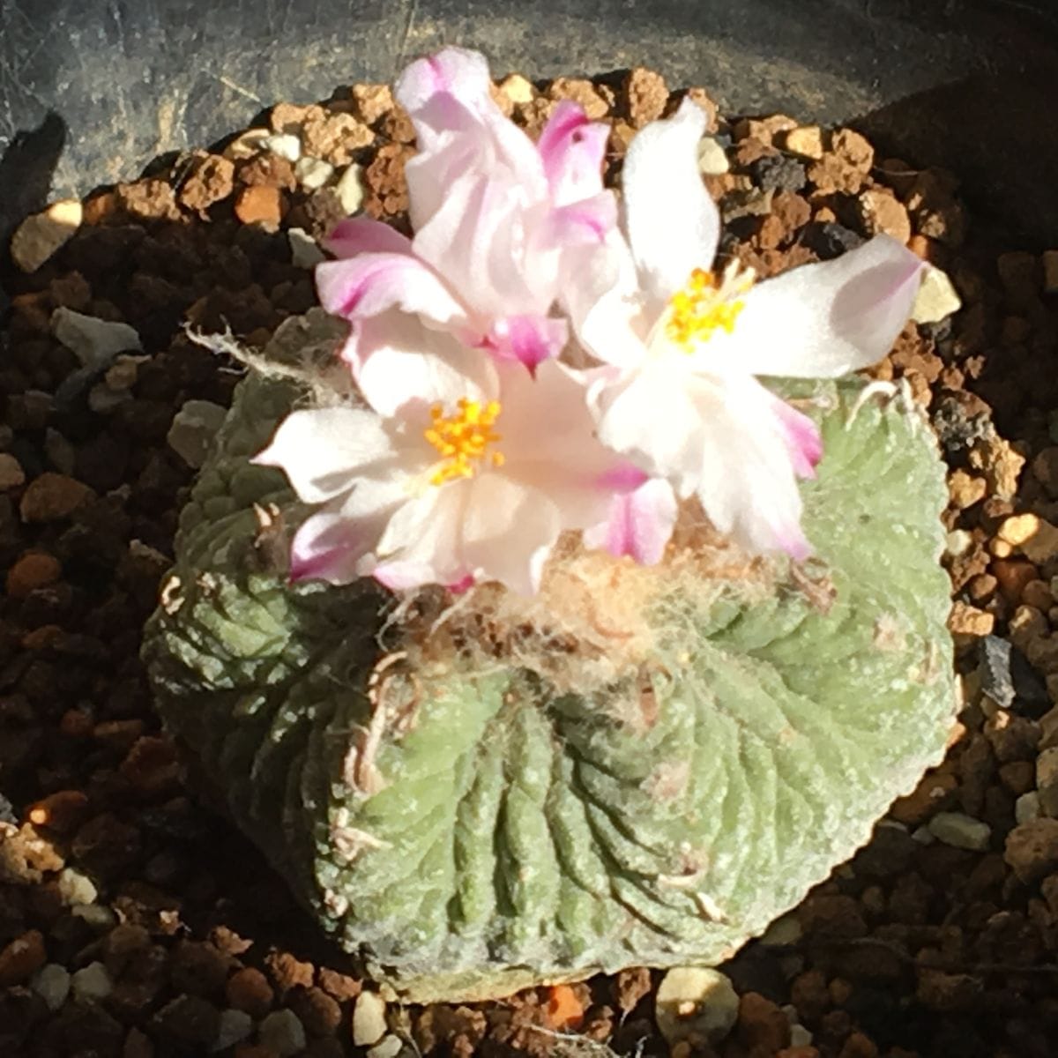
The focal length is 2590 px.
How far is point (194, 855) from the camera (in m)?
0.17
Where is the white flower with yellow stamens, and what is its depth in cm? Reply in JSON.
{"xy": [719, 340], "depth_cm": 12.7}
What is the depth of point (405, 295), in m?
0.12
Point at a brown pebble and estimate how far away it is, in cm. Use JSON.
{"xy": [53, 497], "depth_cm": 18.0}
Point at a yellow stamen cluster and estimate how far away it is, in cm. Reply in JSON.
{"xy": [464, 439], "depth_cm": 12.2}
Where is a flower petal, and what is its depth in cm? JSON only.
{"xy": [668, 202], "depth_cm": 12.8}
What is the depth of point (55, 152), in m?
0.19
